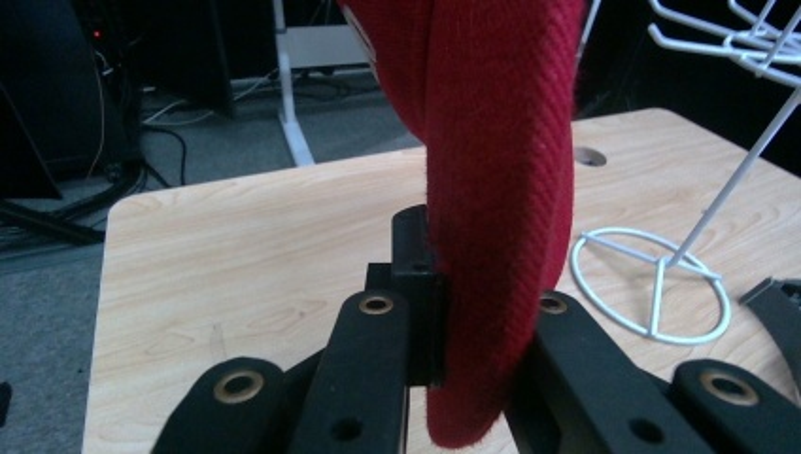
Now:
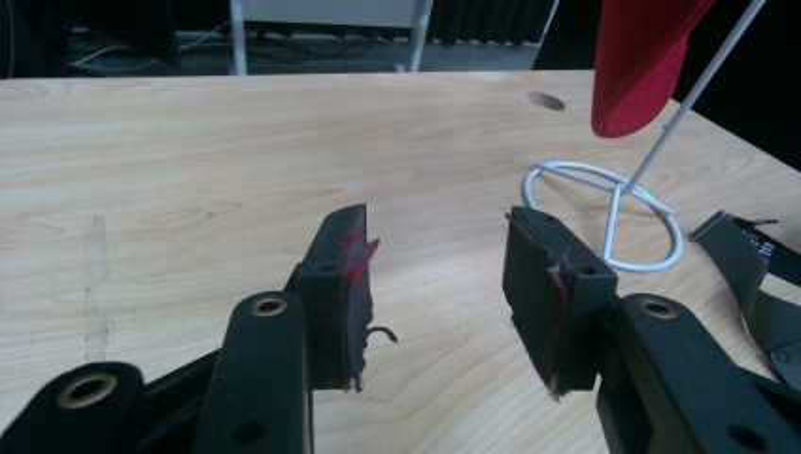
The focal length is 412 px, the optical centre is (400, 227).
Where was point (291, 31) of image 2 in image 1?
[332, 69]
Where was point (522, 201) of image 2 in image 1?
[570, 275]
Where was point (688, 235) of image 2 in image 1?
[738, 299]
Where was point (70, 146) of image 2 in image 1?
[185, 257]
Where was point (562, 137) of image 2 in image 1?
[605, 197]
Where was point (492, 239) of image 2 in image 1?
hidden
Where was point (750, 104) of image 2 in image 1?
out of view
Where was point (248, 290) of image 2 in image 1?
hidden
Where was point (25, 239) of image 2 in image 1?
[168, 349]
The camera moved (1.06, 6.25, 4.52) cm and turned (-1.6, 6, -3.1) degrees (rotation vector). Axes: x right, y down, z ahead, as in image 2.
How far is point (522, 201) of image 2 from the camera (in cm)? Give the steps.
Match in image 1: (570, 275)
Lens distortion: small
Without the rotation = (570, 275) rotated by (1.6, -6, 3.1) degrees = (519, 269)
Shift in y = 269 - 201 = 68 px
Pixels from centre = 269 - 227 = 42 px
Depth = (focal length * move down - pixels from centre * move ahead) / shift = (412 * 6.25 - 42 * 4.52) / 68 = (2575 - 189.84) / 68 = 2385.16 / 68 = 35.1 cm
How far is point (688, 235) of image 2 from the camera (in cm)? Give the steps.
Match in image 1: (738, 299)
Lens distortion: small
Without the rotation = (738, 299) rotated by (1.6, -6, 3.1) degrees = (666, 298)
Shift in y = 298 - 235 = 63 px
Pixels from centre = 298 - 227 = 71 px
Depth = (focal length * move down - pixels from centre * move ahead) / shift = (412 * 6.25 - 71 * 4.52) / 63 = (2575 - 320.92) / 63 = 2254.08 / 63 = 35.8 cm
